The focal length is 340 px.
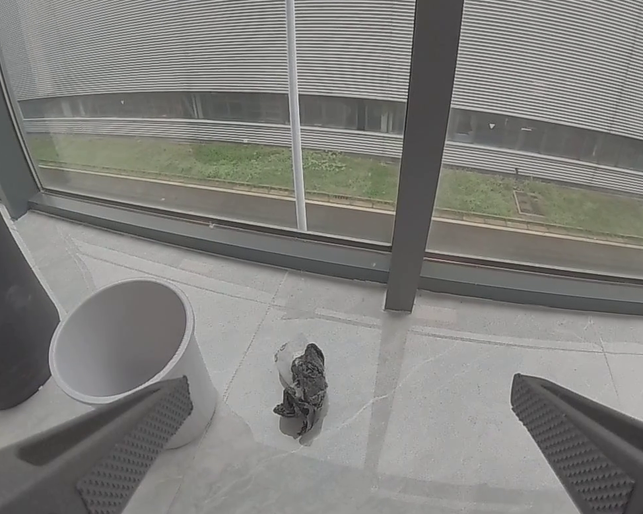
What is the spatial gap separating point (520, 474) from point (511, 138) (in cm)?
63.0

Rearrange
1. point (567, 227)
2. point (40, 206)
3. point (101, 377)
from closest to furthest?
point (101, 377) → point (567, 227) → point (40, 206)

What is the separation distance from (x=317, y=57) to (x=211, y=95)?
0.929 feet

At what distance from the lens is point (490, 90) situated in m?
0.553

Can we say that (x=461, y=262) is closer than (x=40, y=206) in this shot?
Yes

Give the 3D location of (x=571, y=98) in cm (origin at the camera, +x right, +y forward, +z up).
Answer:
(47.5, 50.9, 29.0)

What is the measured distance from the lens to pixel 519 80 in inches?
20.60

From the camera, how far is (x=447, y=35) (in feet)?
1.291

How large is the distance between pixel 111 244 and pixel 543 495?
4.079 ft

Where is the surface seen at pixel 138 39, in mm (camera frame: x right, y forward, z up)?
(-464, 693, 520)

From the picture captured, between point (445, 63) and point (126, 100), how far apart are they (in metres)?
0.836

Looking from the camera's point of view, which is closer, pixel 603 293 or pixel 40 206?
pixel 603 293

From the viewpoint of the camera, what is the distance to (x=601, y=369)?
60.6 cm

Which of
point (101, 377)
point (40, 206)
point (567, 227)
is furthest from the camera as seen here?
point (40, 206)

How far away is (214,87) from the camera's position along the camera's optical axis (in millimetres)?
729

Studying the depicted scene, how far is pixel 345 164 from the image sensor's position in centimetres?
76.7

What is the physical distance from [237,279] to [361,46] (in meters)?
0.622

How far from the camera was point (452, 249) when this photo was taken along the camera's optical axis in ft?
2.691

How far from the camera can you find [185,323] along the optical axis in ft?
1.701

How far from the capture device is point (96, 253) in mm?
966

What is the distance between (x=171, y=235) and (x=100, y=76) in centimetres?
50.3

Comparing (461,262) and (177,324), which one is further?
(461,262)

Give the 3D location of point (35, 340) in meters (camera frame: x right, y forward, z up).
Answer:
(-0.595, 0.601, -0.189)
